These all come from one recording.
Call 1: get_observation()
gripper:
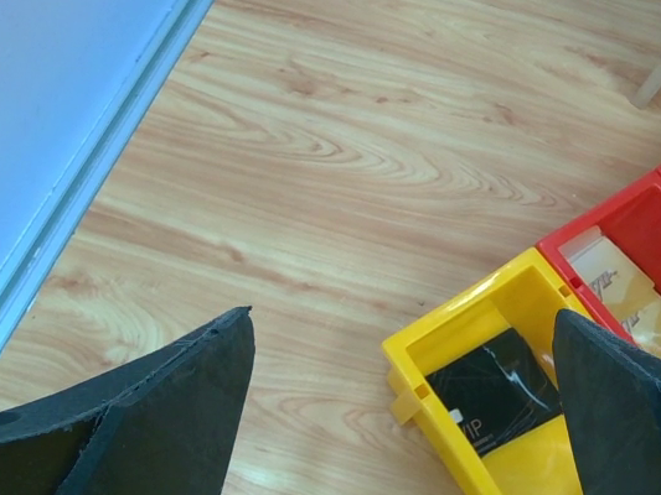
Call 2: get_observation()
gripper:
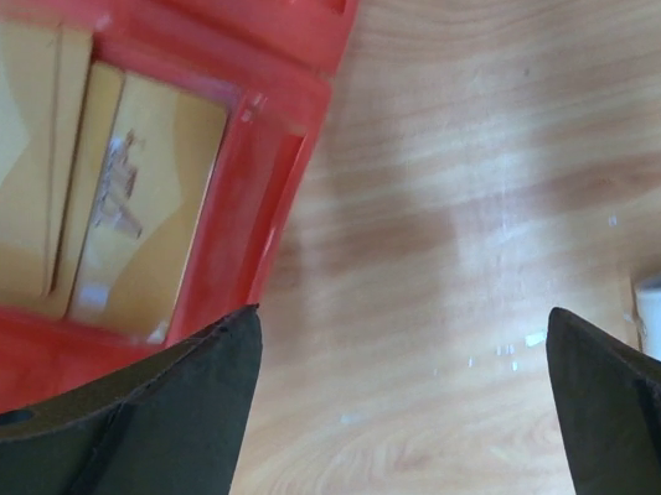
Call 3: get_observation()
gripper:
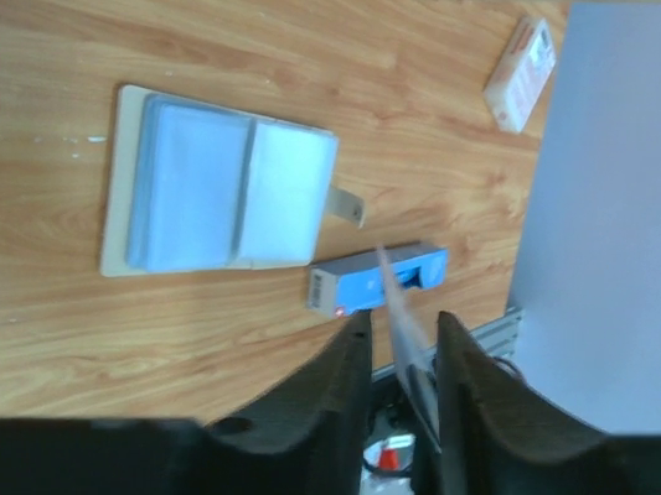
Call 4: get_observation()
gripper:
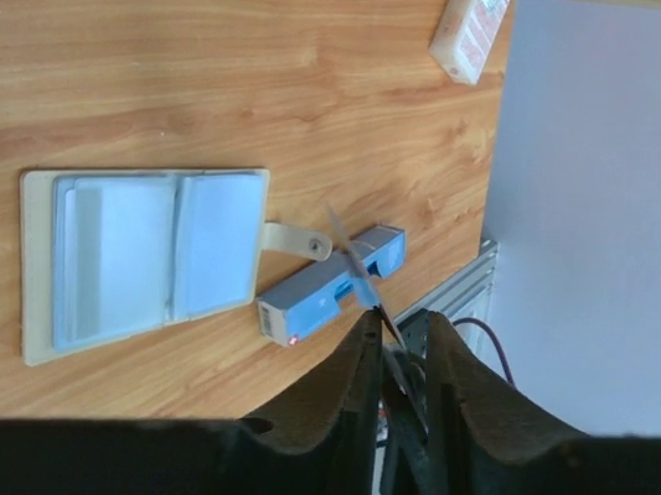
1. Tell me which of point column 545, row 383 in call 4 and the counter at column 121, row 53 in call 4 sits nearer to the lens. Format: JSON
{"answer": "counter at column 121, row 53 in call 4"}
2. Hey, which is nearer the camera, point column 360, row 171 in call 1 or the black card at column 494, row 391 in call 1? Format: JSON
{"answer": "black card at column 494, row 391 in call 1"}
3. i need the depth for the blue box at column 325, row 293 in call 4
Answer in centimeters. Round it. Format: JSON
{"answer_cm": 44}
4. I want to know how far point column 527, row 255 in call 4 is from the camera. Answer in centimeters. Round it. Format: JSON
{"answer_cm": 77}
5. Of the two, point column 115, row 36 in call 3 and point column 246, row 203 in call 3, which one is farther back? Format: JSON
{"answer": "point column 246, row 203 in call 3"}
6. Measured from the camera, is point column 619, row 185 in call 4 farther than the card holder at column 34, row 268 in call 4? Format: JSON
{"answer": true}
